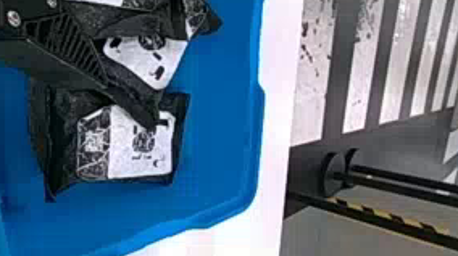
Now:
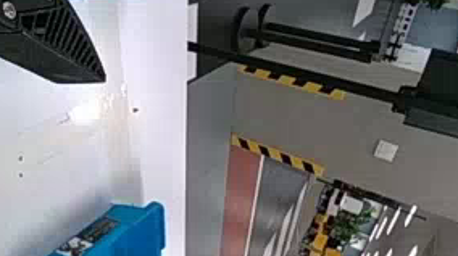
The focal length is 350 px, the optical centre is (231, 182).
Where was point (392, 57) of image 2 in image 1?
out of view
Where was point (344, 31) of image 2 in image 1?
[434, 167]
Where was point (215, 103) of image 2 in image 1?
[299, 243]
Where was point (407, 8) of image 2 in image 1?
out of view
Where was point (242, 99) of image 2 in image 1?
[328, 239]
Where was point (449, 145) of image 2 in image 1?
out of view
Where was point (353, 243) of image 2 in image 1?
out of view
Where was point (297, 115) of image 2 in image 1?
out of view
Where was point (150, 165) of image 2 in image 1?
out of view
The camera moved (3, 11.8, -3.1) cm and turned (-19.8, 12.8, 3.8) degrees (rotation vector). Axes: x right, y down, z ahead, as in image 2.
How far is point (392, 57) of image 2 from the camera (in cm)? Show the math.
Same point in image 1: out of view, so can't triangulate
Depth ≈ 1110.0 cm
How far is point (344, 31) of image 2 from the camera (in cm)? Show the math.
Same point in image 1: (434, 167)
Lens distortion: small
Corrected for the turn = (434, 167) rotated by (19.8, -12.8, -3.8) degrees = (346, 35)
Shift in y = 35 - 31 = 4 px, too small to triangulate
Depth ≈ 557.3 cm
